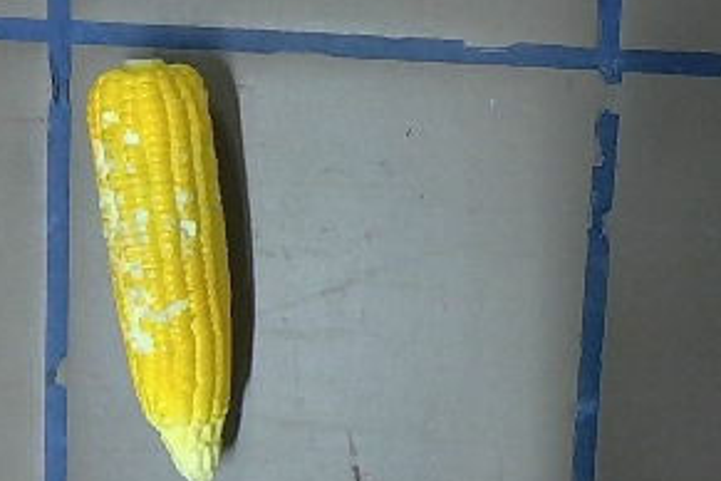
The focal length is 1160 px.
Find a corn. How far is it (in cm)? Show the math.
Location: (152, 140)
Edge pixels: (113, 280), (225, 264)
Size in pixels = √((225 - 113)² + (280 - 264)²) = 113 px
True size ≈ 4.5 cm
Distance from the camera = focal length · true size / size in pixels = 1160 · 4.5 / 113 = 46.2 cm
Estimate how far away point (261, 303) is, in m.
0.510
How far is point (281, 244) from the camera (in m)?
0.506
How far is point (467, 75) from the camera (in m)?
0.492
